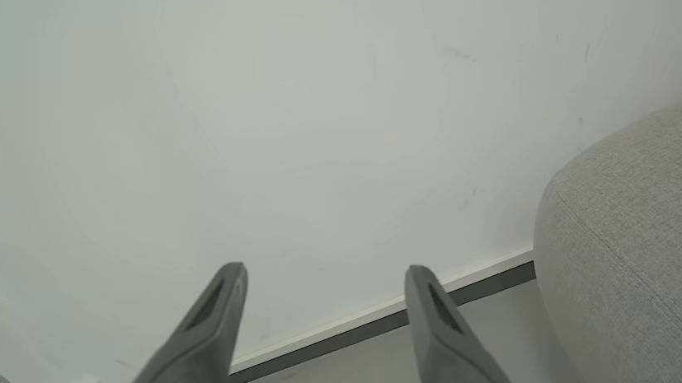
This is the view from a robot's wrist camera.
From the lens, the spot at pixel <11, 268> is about 77.6 centimetres away.
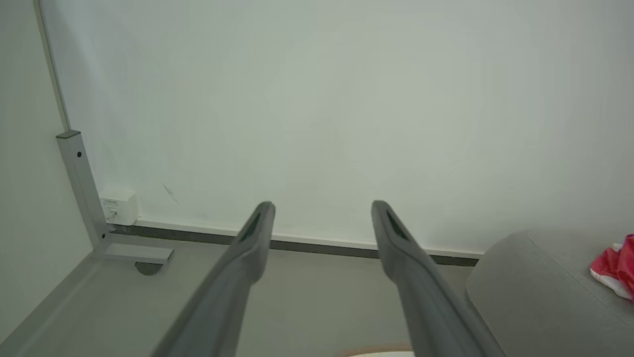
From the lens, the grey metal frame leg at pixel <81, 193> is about 52.8 centimetres away.
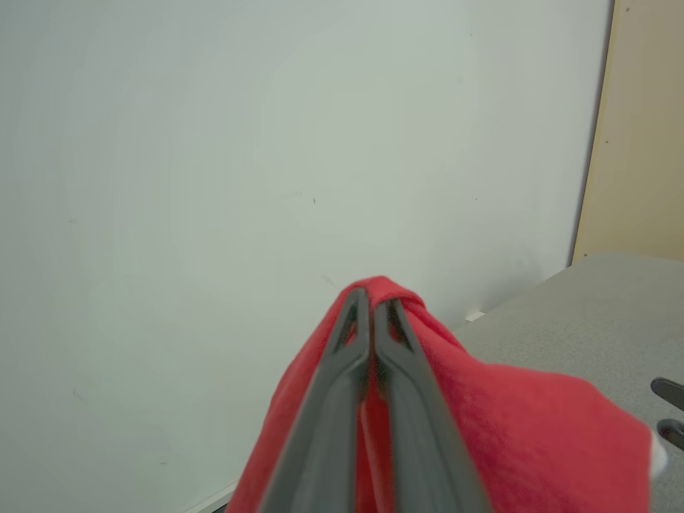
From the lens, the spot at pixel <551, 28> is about 101.0 centimetres away.
